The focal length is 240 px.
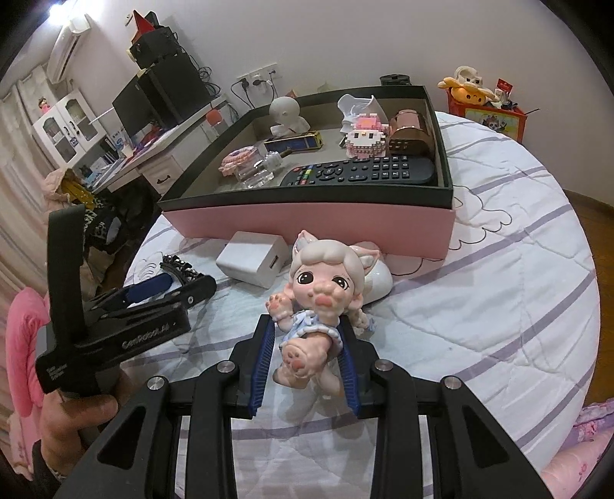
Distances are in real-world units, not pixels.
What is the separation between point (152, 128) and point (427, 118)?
5.746ft

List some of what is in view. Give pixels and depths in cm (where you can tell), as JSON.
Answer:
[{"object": "glossy doll", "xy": [326, 299], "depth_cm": 10.2}, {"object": "long black remote", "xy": [361, 173], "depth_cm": 19.7}, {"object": "white glossy charger block", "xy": [253, 263], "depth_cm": 17.4}, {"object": "big rectangular box", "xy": [307, 227]}]

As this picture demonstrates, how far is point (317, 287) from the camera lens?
104 millimetres

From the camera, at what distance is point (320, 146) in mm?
276

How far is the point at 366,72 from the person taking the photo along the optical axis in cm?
78.5

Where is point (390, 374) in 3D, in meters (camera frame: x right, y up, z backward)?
(0.030, -0.038, -0.070)

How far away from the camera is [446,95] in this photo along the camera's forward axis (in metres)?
0.727

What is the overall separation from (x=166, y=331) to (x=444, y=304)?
0.578ft

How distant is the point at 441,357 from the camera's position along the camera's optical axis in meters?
0.110

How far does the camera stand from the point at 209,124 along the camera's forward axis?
3.076ft

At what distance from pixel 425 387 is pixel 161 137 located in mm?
1326

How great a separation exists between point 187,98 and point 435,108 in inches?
47.80

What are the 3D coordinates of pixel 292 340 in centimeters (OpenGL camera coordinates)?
(-0.4, -3.1, -9.1)

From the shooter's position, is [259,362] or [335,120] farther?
[335,120]

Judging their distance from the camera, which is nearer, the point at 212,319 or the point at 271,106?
the point at 212,319

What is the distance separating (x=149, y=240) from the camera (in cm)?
29.8

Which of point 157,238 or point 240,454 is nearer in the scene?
point 240,454

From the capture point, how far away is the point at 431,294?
13.4cm
